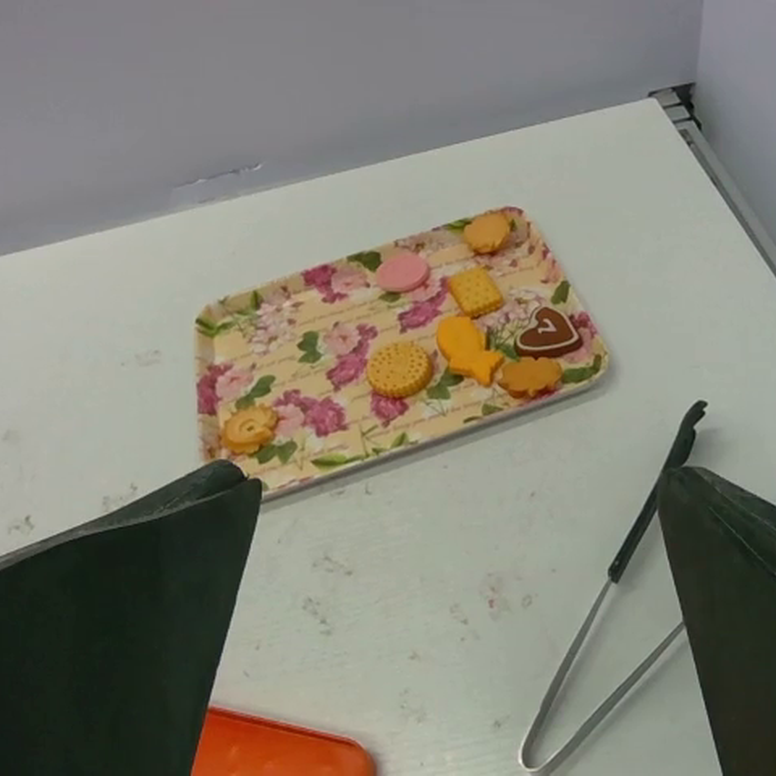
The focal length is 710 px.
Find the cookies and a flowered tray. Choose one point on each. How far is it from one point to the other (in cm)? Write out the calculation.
Cookies: pixel (400, 369), depth ≈ 51.6 cm
Flowered tray: pixel (306, 348), depth ≈ 56.3 cm
Difference across the image ≈ 8.2 cm
Depth difference = 56.3 - 51.6 = 4.7 cm
Total distance = √(difference across the image² + depth difference²) = √(8.2² + 4.7²) = 9.5 cm
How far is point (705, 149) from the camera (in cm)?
65.2
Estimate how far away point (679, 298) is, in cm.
53.4
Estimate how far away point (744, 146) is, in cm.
64.3
